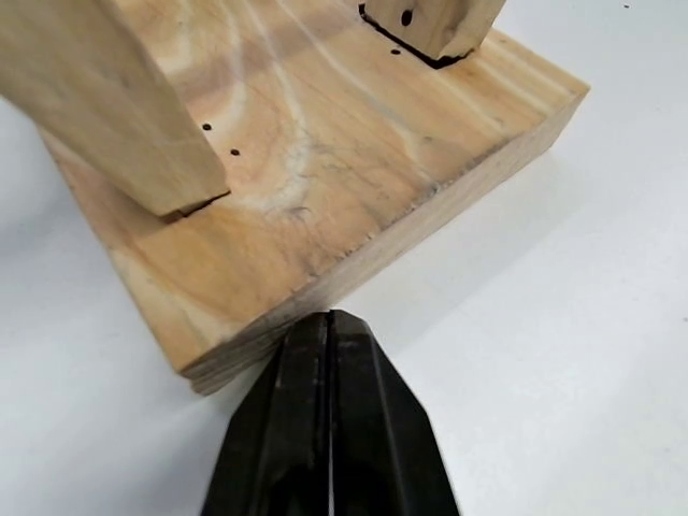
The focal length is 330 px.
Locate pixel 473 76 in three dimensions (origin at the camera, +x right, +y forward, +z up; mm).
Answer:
(47, 113, 73)

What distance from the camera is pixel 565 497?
0.08 meters

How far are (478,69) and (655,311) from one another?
0.331ft

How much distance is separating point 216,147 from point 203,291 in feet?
0.15

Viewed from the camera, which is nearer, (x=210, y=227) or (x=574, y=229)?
(x=210, y=227)

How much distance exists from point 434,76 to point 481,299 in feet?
0.26

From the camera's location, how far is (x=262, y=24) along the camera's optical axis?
0.12 metres

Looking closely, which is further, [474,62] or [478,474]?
[474,62]

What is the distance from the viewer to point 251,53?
0.11 metres

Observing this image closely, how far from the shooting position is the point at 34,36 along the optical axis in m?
0.05

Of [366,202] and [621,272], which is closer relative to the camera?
[366,202]

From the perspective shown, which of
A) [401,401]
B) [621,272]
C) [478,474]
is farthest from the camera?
[621,272]

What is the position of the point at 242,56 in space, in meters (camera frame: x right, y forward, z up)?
(-0.033, 0.112, 0.080)

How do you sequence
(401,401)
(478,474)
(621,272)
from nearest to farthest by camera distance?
(401,401), (478,474), (621,272)

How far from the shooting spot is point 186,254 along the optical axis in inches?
3.05

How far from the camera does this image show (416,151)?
9.6cm

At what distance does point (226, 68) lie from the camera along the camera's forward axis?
109 millimetres

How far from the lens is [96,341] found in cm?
9.4

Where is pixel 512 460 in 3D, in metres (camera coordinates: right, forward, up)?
(0.046, 0.087, -0.046)

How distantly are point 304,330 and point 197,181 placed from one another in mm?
43

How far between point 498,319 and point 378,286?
39 millimetres

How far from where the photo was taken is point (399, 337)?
10.1 cm
